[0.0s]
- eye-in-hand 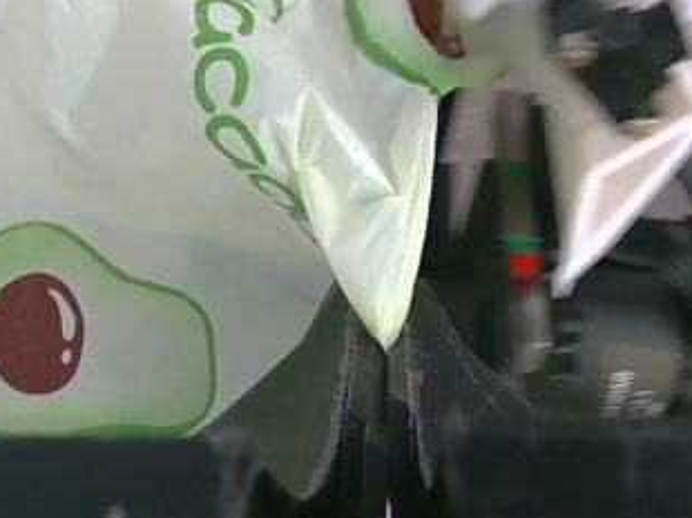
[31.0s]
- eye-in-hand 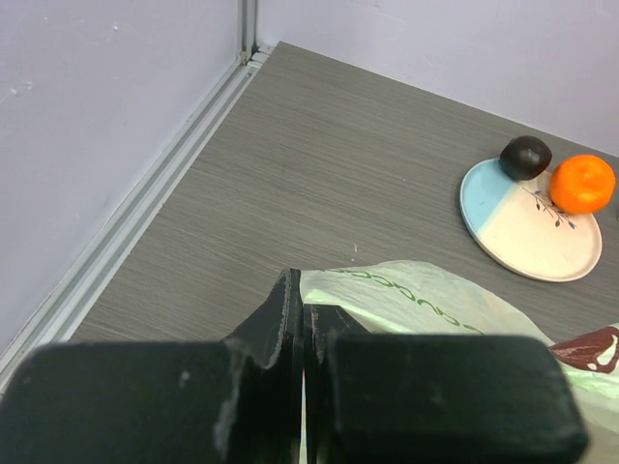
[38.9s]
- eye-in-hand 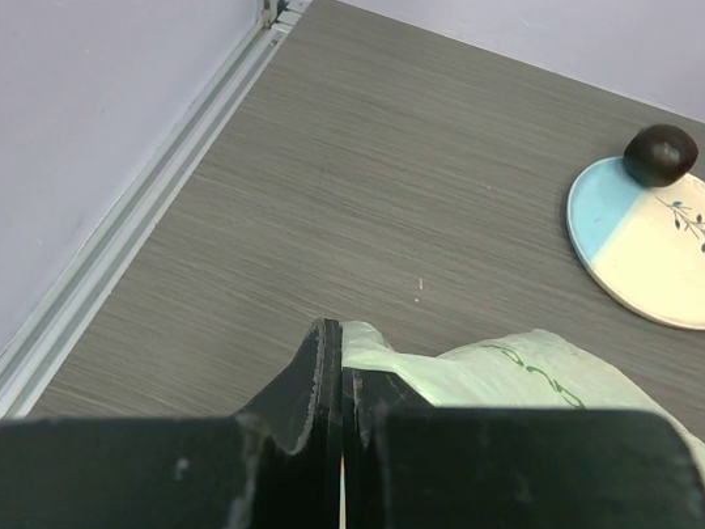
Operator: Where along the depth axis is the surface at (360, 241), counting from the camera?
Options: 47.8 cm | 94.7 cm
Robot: 47.8 cm
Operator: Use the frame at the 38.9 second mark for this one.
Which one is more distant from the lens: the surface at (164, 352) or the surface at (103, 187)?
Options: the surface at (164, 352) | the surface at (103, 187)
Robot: the surface at (103, 187)
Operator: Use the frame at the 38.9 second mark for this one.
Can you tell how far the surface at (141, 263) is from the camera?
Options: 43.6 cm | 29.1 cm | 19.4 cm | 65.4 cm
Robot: 43.6 cm
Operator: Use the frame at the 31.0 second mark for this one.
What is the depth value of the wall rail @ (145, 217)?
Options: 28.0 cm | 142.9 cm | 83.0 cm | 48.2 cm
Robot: 48.2 cm
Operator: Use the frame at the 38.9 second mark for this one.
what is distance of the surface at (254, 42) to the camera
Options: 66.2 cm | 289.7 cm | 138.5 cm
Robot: 66.2 cm
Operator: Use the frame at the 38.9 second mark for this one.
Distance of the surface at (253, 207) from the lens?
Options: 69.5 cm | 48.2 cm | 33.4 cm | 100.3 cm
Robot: 48.2 cm
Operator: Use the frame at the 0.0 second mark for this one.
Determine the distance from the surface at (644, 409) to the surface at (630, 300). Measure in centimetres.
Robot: 2.5 cm
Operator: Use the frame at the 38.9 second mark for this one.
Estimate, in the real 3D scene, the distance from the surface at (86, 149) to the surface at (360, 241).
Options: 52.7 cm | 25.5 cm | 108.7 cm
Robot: 25.5 cm
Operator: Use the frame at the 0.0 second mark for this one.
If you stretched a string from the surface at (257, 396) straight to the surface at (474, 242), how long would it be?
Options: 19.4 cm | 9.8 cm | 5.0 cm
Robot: 9.8 cm
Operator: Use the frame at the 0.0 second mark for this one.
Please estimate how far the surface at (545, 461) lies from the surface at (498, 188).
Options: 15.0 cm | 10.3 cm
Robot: 15.0 cm
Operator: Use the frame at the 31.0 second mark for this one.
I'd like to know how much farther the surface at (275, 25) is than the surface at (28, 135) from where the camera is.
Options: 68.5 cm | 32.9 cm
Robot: 32.9 cm
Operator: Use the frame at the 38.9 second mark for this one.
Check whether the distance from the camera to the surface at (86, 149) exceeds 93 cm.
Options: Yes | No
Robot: No
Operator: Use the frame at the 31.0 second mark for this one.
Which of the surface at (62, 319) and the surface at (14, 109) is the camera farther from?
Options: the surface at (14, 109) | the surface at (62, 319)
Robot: the surface at (62, 319)
